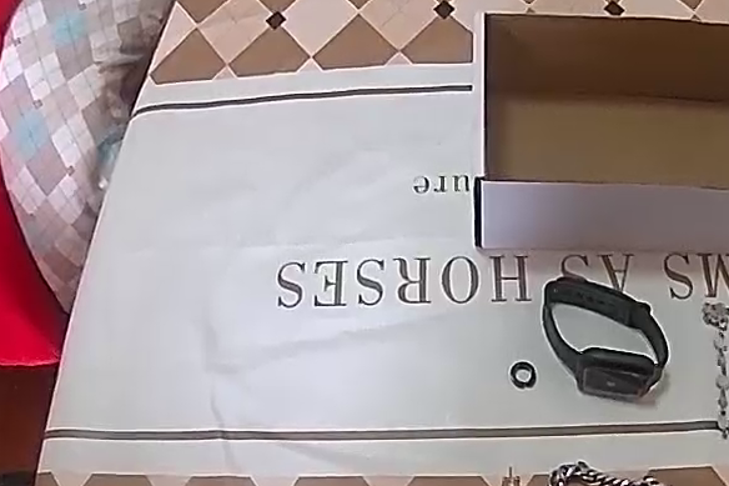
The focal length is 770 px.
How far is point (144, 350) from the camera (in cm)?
41.3
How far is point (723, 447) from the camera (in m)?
0.388
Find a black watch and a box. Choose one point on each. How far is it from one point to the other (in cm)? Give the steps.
Black watch: pixel (604, 371), depth ≈ 37.7 cm
Box: pixel (618, 134), depth ≈ 45.8 cm
Offset across the image ≈ 14.7 cm
Depth offset = 45.8 − 37.7 = 8.1 cm
Straight-line distance = √(offset across the image² + depth offset²) = √(14.7² + 8.1²) = 16.8 cm
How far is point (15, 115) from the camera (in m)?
0.461
